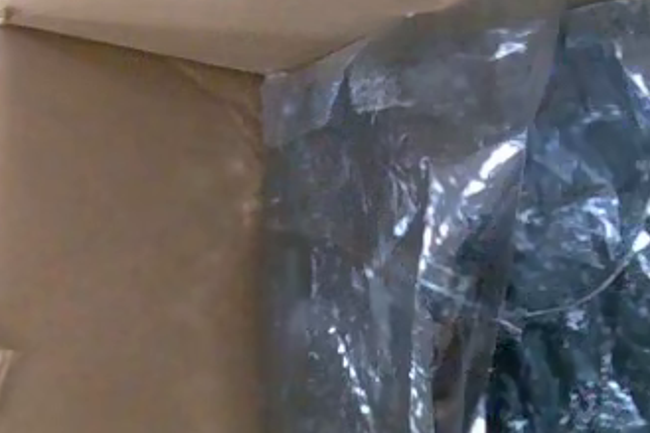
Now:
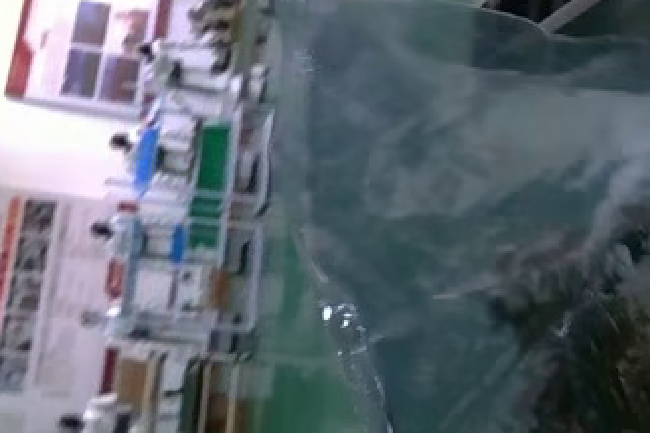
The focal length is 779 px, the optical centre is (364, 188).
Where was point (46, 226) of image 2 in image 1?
out of view
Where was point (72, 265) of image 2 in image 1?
out of view
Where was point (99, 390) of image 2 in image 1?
out of view
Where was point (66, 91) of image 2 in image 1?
out of view
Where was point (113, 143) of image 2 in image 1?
out of view
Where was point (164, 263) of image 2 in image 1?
out of view
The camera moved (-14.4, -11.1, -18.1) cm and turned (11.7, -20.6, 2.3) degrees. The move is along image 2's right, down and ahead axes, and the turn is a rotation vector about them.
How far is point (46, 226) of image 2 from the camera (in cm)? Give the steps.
Match in image 1: out of view, so can't triangulate
Estimated depth ≈ 750.8 cm
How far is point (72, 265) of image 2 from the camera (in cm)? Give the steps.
Match in image 1: out of view, so can't triangulate
Estimated depth ≈ 751.5 cm
